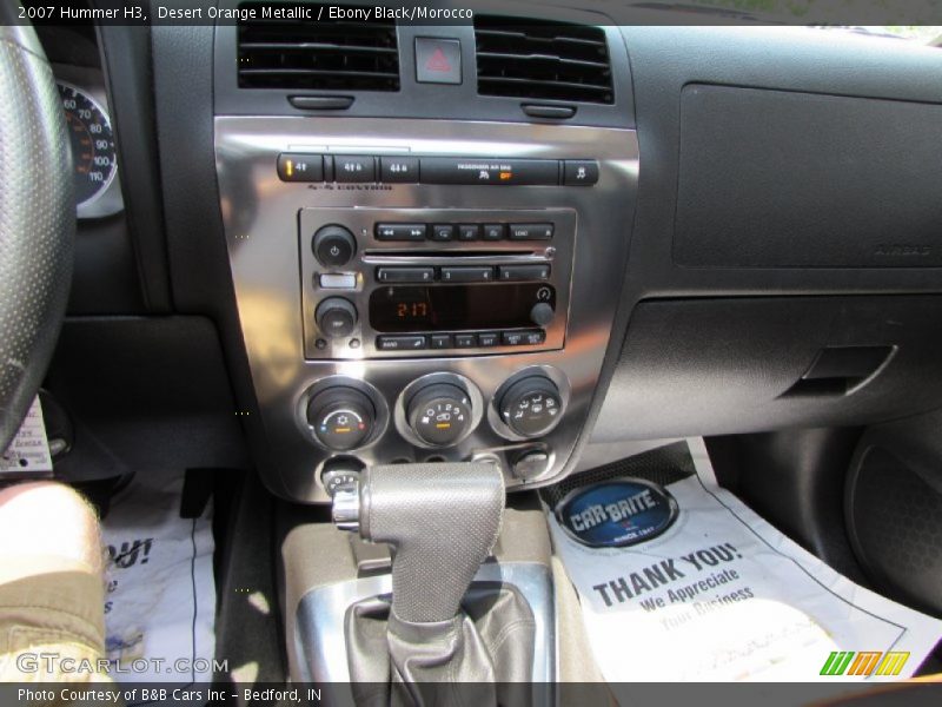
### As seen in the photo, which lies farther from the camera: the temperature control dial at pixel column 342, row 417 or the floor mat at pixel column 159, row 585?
floor mat

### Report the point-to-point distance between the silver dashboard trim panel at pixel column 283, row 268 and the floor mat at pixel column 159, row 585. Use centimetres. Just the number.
36.1

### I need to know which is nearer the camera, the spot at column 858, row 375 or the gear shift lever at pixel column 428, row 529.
gear shift lever at pixel column 428, row 529

